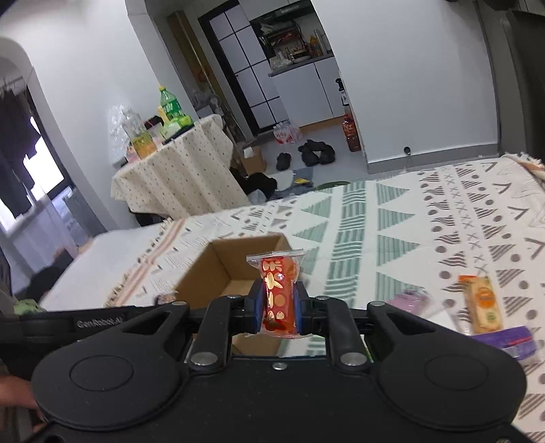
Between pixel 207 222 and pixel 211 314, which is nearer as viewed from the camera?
pixel 211 314

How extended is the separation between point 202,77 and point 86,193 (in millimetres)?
2239

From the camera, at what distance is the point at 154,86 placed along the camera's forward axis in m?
1.440

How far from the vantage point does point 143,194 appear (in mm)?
917

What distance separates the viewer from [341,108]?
238.3cm

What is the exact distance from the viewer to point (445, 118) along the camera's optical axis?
1.136 meters

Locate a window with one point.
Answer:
(44, 159)

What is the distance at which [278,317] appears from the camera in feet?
0.385

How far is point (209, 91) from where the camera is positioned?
114.67 inches

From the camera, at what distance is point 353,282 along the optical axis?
14.45 inches

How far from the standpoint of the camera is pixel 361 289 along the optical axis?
1.144 ft

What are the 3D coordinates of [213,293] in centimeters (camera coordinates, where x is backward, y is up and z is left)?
(-42.7, -12.3, 11.7)

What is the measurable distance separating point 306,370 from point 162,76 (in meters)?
1.984

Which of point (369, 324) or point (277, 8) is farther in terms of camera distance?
point (277, 8)

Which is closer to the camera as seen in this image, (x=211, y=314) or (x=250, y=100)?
(x=211, y=314)

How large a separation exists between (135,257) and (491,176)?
102.4 cm

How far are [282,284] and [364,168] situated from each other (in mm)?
1599

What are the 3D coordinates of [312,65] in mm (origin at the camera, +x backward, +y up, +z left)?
(-2169, 1580, -327)
